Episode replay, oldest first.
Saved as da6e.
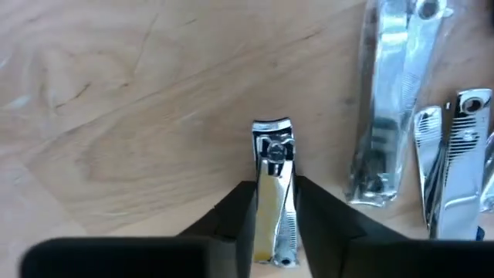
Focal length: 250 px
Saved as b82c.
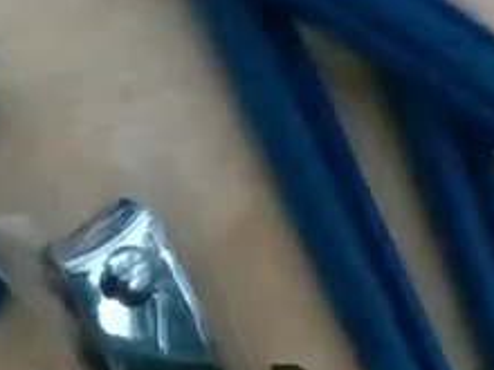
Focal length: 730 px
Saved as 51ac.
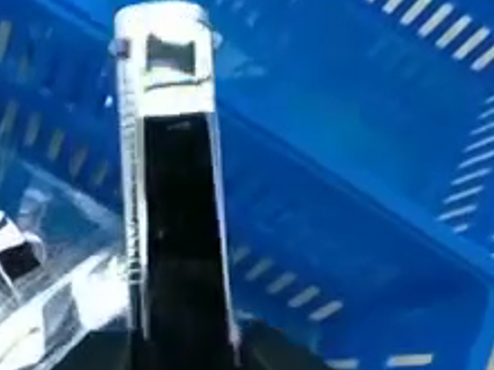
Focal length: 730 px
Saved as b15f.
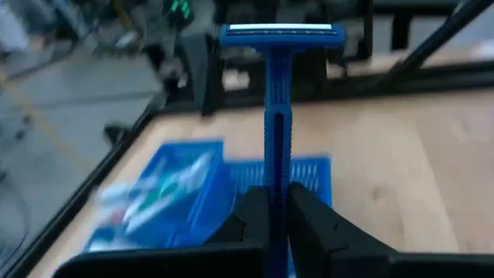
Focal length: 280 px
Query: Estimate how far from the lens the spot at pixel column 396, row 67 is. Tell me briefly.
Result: The depth is 47.2 centimetres.
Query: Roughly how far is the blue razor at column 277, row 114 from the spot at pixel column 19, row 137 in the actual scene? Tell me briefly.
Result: I'd say 370.2 centimetres.
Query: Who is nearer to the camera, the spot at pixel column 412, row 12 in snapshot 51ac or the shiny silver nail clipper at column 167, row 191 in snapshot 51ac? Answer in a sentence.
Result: The nearer one is the shiny silver nail clipper at column 167, row 191 in snapshot 51ac.
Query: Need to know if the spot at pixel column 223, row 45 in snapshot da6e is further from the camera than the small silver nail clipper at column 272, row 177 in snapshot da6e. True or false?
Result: false
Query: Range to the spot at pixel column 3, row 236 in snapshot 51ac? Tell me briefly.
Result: It's roughly 16.4 centimetres from the lens.
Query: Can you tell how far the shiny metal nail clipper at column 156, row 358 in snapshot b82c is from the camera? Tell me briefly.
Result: Looks like 9.5 centimetres.
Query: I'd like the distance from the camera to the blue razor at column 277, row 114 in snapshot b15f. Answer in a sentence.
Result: The blue razor at column 277, row 114 in snapshot b15f sits about 9.0 centimetres away.
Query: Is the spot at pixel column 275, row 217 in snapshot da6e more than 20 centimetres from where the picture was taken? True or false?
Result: false
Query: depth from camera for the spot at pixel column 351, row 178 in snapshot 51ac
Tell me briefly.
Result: Depth: 16.0 centimetres.
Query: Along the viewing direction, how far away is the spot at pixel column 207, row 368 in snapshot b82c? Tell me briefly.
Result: Close to 9.8 centimetres.
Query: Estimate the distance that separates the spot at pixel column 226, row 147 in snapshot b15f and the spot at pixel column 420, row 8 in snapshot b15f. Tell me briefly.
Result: ~57.3 centimetres
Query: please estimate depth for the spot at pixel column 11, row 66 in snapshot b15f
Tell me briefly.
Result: 458.6 centimetres or so.
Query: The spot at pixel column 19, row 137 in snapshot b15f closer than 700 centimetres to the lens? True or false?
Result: true
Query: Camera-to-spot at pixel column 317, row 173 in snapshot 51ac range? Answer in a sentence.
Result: The camera is 16.0 centimetres from the spot at pixel column 317, row 173 in snapshot 51ac.
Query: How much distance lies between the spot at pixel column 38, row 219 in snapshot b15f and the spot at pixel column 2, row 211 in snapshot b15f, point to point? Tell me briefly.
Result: The distance is about 41.6 centimetres.
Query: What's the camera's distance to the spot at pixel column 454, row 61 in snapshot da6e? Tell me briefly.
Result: Approximately 7.2 centimetres.
